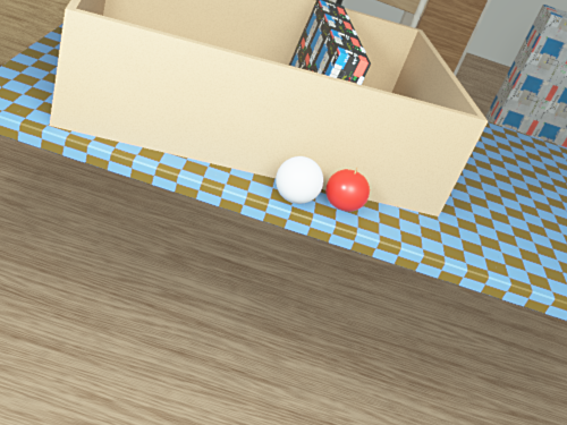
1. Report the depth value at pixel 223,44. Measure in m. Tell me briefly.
The depth is 1.31 metres.
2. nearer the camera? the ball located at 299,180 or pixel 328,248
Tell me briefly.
The ball located at 299,180, it seems.
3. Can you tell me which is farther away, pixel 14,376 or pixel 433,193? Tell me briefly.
Pixel 14,376 is further.
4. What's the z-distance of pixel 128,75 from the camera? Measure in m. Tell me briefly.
About 0.92 metres from the camera.
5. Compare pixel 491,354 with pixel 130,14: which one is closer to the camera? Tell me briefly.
That would be pixel 130,14.
